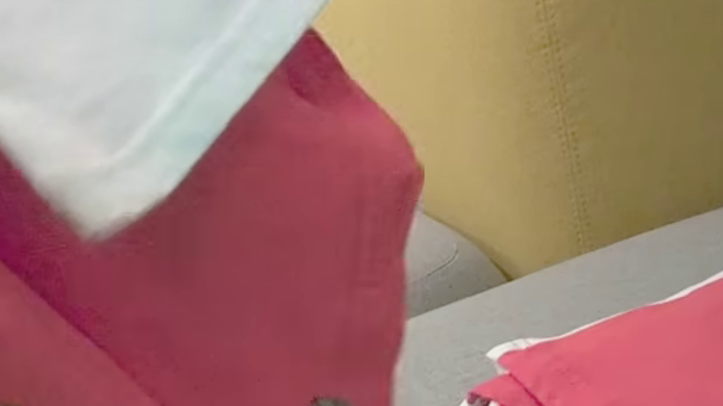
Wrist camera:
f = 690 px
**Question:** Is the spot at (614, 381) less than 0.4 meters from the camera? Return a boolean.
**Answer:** true

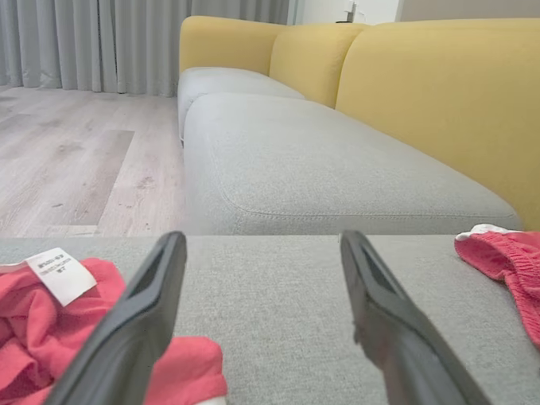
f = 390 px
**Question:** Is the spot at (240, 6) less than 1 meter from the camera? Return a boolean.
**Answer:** false

